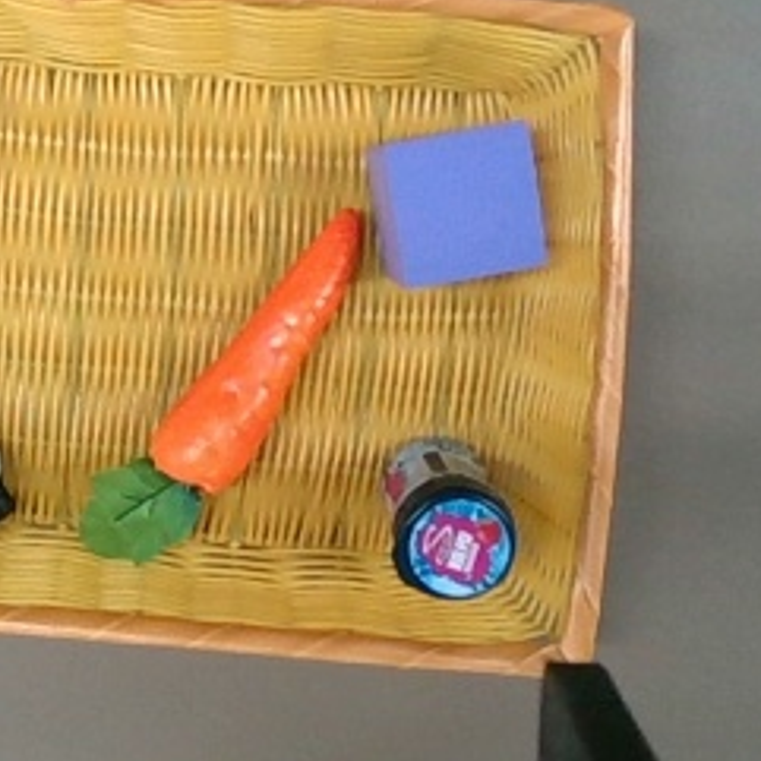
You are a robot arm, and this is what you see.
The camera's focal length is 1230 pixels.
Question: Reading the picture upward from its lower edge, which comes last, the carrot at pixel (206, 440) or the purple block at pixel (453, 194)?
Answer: The purple block.

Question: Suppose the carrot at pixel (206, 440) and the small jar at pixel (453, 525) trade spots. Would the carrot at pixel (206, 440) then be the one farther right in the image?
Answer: Yes.

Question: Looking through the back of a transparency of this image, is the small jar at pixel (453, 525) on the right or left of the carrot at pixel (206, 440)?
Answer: Left.

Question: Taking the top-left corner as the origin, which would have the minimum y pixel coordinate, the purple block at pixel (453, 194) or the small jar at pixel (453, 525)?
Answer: The purple block.

